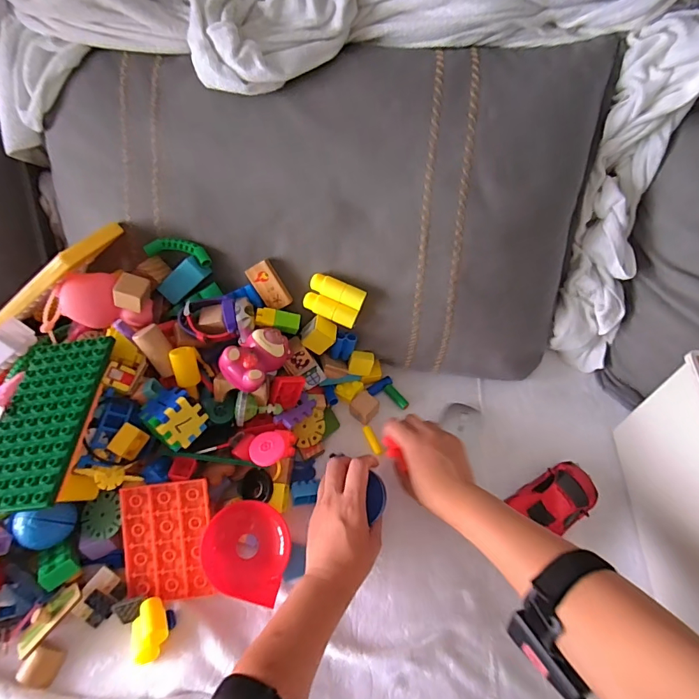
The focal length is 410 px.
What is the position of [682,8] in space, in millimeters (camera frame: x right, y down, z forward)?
(348, -356, 429)

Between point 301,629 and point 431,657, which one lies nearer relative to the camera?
point 301,629

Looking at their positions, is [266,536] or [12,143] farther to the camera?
[12,143]

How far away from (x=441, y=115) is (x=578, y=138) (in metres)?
0.17

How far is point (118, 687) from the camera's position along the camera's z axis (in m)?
0.41

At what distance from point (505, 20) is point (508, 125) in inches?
4.22

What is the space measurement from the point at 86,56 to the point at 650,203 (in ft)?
2.34

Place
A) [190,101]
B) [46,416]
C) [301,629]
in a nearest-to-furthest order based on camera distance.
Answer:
1. [301,629]
2. [46,416]
3. [190,101]

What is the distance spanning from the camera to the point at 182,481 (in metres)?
0.46

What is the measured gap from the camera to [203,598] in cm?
45.6

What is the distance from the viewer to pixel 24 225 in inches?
22.24

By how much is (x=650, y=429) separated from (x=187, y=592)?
0.55m

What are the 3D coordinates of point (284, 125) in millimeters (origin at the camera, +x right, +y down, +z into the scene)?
(-73, -253, 463)

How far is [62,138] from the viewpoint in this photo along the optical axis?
19.71 inches

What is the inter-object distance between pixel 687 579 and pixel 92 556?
62.4 centimetres

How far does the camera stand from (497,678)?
414 millimetres

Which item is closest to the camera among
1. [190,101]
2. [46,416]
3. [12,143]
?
[46,416]

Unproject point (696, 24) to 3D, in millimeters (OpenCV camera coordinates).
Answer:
(347, -326, 411)

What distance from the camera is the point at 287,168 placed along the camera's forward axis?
1.568 ft

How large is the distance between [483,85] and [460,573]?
537 mm

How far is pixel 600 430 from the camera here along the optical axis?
560 mm

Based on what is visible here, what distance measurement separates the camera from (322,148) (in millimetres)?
467

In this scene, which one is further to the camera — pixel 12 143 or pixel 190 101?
pixel 12 143
